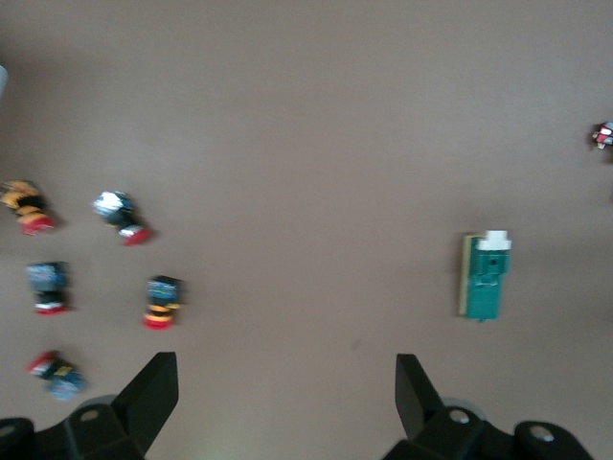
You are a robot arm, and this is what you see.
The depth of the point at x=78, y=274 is 569 millimeters.
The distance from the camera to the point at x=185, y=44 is 514 millimeters.
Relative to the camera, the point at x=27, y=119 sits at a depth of 534 millimeters.
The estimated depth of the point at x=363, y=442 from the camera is 605 millimeters.
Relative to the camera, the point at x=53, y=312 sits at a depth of 554 millimeters.
